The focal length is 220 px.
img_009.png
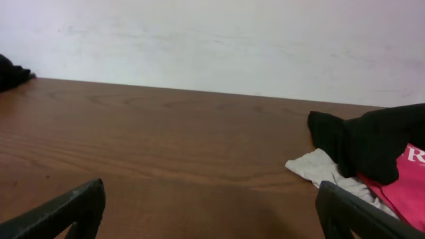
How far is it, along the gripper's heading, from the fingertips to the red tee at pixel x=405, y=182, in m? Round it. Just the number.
0.15
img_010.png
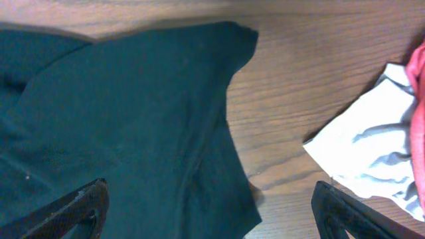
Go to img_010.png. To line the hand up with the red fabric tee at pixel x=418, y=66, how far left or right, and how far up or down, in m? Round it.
right: 0.20, then up: 0.03
